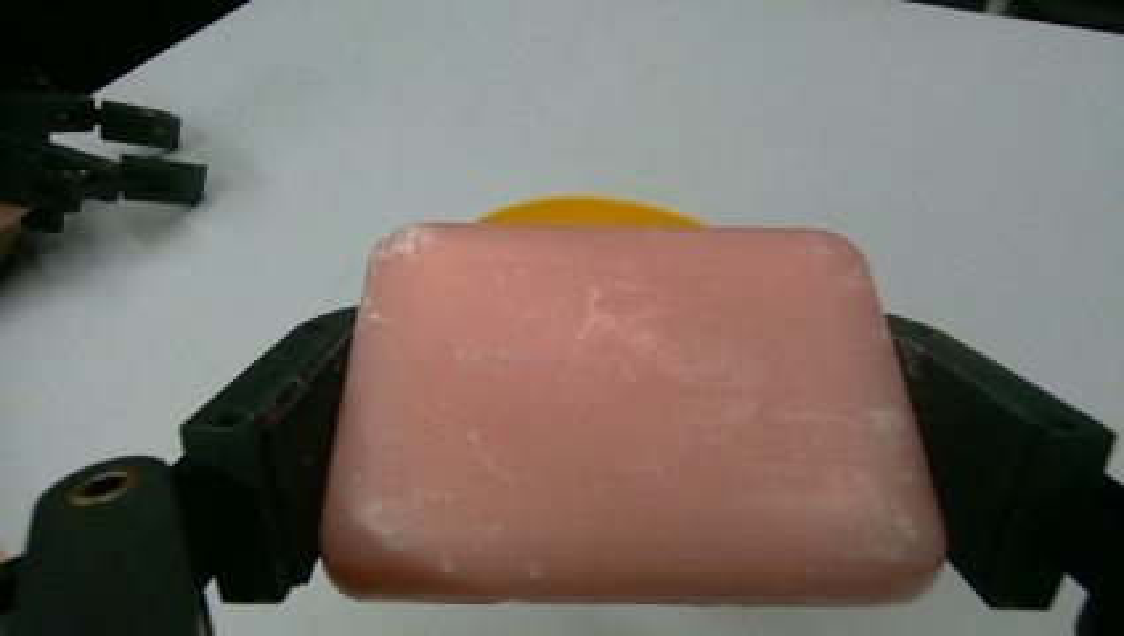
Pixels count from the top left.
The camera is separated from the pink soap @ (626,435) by 0.069 meters.
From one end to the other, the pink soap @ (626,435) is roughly 0.071 meters.
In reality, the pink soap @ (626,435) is 0.048 meters wide.
